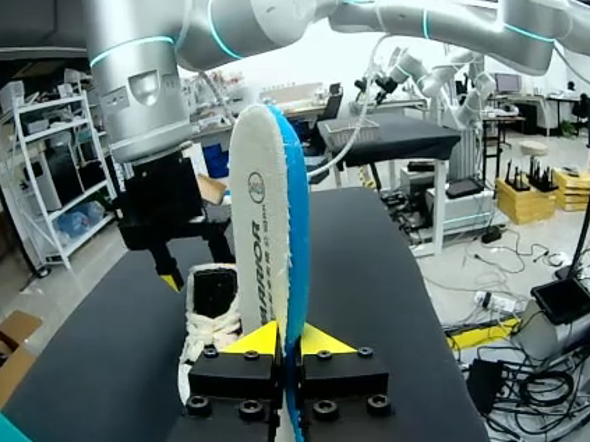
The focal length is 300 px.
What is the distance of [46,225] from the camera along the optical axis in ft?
7.13

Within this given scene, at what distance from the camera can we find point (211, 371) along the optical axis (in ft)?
0.24

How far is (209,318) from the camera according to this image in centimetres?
34.4

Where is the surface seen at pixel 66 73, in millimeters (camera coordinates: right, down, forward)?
(-2931, -1893, 2574)

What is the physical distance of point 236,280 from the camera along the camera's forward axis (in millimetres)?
331

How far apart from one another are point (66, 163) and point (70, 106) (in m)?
0.86

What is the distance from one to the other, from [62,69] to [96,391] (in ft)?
14.38

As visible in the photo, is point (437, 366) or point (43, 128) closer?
point (437, 366)

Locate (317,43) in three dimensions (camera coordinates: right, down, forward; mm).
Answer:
(368, -2842, 4124)

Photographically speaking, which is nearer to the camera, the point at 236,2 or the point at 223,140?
the point at 236,2

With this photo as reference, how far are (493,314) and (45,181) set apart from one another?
3.68 metres

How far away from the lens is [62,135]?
2.50 meters

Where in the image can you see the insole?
(265,216)

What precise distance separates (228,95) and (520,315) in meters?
4.85

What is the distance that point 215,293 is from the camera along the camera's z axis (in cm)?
34.1

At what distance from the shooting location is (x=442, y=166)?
1.47m

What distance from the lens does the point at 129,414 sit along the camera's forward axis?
27.1 cm

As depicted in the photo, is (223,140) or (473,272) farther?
(223,140)
